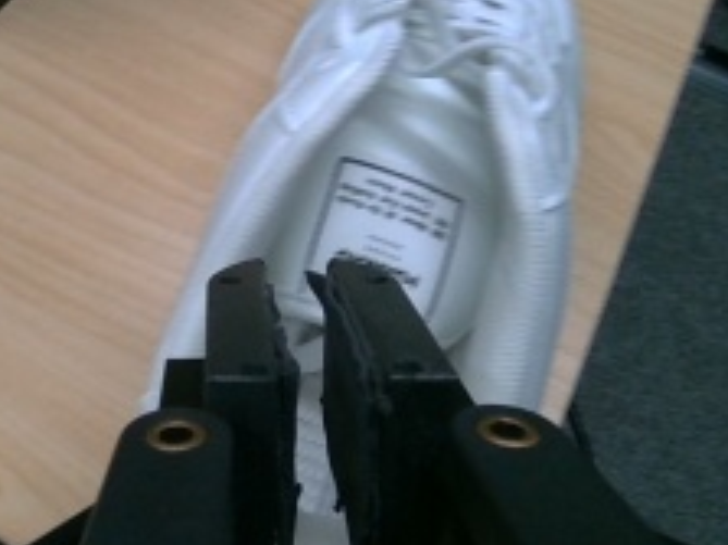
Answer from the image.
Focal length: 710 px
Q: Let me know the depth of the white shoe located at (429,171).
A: 19.2 centimeters.
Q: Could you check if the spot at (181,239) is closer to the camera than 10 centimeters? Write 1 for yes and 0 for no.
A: 0
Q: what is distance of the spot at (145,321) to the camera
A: 22.4 centimeters.
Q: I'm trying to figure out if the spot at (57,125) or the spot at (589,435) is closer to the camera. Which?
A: The spot at (57,125).
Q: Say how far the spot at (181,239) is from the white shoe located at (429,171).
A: 9.4 centimeters.
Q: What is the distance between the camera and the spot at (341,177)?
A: 18.7 centimeters.
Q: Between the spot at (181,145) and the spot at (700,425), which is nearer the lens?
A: The spot at (181,145).
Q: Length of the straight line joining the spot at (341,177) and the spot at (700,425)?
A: 100.8 centimeters.
